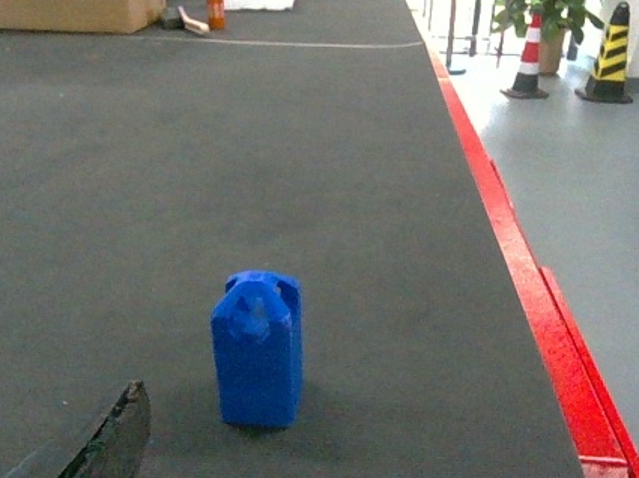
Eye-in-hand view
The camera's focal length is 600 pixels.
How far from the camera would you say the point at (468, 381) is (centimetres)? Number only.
40.6
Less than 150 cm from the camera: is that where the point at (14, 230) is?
yes
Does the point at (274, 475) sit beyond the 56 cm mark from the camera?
no
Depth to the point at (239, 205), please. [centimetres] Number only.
65.9
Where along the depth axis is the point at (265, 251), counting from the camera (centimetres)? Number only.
56.8
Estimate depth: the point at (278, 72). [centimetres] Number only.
118.4
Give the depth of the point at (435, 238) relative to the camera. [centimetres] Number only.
59.5
